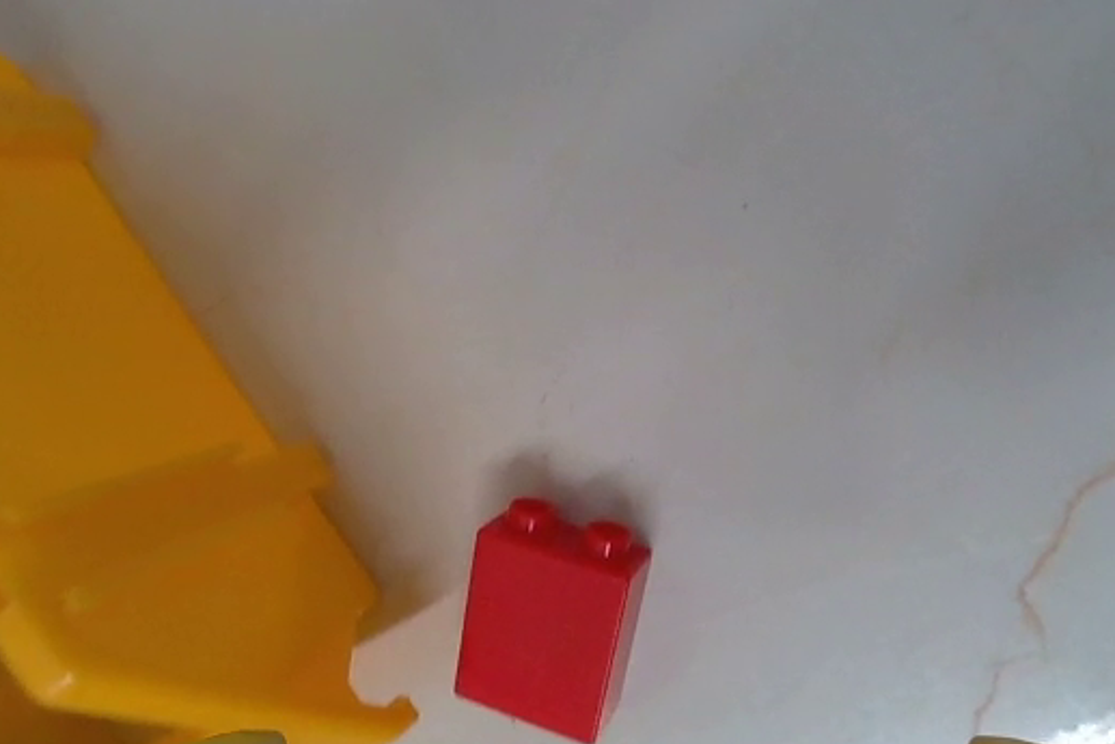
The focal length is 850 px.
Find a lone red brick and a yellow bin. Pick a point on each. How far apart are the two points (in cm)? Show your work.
Lone red brick: at (557, 620), depth ≈ 16.2 cm
Yellow bin: at (126, 499), depth ≈ 14.5 cm
Difference in the image plane ≈ 7.7 cm
Depth difference = 16.2 - 14.5 = 1.7 cm
Distance = √(difference in the image plane² + depth difference²) = √(7.7² + 1.7²) = 7.9 cm
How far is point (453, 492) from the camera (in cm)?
18.0
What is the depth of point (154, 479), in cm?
15.1
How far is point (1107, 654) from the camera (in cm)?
14.7
